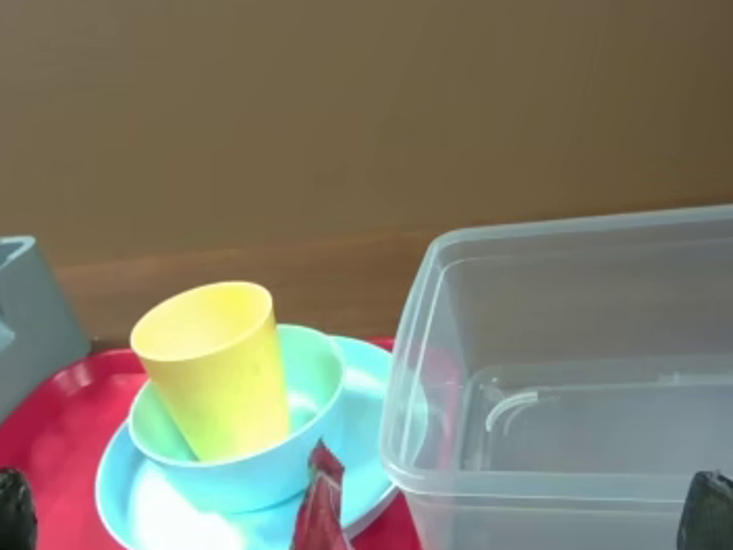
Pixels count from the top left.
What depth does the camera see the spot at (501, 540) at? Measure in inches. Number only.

8.7

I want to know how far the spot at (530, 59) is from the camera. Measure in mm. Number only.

547

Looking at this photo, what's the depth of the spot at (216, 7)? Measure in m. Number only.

0.562

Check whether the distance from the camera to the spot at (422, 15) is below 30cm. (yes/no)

no

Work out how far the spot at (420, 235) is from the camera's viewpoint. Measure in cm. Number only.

62.2

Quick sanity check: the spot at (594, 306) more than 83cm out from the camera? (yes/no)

no

